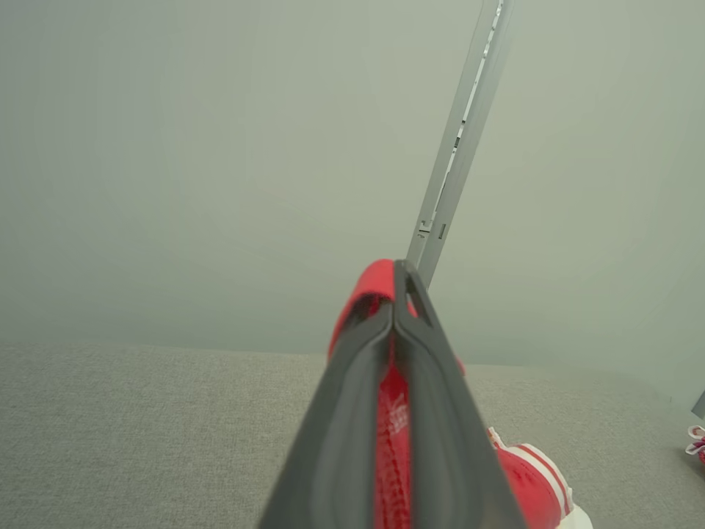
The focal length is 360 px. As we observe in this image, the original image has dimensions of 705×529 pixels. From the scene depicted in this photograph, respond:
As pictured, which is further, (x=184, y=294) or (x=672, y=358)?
(x=672, y=358)

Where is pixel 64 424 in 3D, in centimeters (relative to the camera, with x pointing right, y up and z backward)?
(-23.5, -13.1, -30.3)

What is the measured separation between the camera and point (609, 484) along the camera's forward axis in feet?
1.152

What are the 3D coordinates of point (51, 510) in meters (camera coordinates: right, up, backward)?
(-0.199, -0.163, -0.242)

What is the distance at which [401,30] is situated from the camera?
22.81 inches

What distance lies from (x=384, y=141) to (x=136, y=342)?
614 mm

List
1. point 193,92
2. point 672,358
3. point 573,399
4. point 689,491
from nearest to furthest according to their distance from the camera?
point 689,491, point 573,399, point 193,92, point 672,358

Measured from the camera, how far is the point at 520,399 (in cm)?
46.4

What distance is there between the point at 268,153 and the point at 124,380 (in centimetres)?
41.0

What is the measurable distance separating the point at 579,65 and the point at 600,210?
0.314 meters

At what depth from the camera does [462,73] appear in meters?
0.622

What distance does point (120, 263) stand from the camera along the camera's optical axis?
659 mm

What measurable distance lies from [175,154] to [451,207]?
1.703 feet

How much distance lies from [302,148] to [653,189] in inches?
30.85

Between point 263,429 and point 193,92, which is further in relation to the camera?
point 193,92

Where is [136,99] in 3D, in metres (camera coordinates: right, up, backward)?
(-0.333, 0.255, -0.559)

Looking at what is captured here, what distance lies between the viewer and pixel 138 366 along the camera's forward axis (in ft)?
1.264

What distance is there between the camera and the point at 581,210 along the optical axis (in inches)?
29.88

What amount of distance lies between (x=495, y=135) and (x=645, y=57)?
0.343m

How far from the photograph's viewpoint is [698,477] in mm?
390

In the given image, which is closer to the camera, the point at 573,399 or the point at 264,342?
the point at 573,399

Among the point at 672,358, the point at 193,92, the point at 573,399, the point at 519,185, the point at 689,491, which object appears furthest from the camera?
the point at 672,358

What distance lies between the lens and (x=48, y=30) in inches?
19.72
